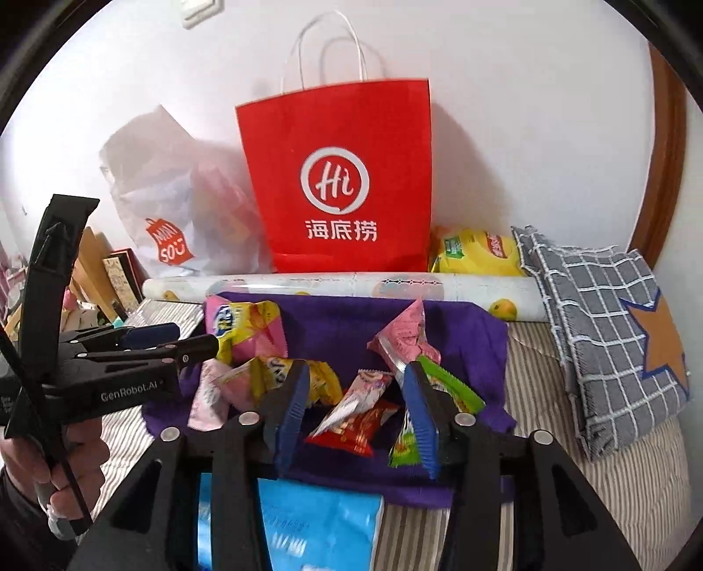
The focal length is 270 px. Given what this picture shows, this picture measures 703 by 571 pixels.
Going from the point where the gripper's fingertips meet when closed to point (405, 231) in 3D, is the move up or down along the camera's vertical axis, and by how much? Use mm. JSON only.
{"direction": "up", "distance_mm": 118}

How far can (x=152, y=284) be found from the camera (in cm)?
38.4

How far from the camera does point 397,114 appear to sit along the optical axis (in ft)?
0.741

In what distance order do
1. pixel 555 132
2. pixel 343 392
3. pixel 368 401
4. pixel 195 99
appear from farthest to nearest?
pixel 195 99 → pixel 555 132 → pixel 343 392 → pixel 368 401

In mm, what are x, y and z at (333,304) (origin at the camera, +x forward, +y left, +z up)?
(317, 28, -7)

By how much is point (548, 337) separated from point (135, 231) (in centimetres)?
65.5

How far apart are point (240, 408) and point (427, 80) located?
359mm

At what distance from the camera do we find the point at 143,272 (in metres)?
0.646

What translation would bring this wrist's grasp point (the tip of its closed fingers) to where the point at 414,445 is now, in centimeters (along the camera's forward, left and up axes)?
(4.1, -3.9, -6.7)

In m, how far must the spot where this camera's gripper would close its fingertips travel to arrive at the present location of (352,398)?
0.049

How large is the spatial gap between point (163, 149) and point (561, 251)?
585 mm

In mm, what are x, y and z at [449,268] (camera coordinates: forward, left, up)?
(340, -121, 40)

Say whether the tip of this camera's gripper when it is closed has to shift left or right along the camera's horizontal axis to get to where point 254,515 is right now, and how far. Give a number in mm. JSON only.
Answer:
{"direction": "left", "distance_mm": 23}

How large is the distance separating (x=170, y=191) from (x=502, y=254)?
0.480 m

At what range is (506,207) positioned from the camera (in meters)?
0.371

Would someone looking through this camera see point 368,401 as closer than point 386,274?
Yes

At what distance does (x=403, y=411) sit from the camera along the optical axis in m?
0.225

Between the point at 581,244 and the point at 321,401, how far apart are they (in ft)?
1.678

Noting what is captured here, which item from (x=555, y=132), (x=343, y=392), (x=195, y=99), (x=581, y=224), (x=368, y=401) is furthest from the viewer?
(x=581, y=224)

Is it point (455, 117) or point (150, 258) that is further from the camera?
point (150, 258)

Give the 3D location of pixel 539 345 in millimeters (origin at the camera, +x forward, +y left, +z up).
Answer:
(271, -220, -57)

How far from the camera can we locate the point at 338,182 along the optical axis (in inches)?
11.59

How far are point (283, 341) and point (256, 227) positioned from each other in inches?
8.12

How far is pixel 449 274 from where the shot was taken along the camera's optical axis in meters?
0.319

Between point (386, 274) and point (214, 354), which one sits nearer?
point (214, 354)

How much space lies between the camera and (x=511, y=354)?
0.269m

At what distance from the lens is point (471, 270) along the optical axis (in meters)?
0.333
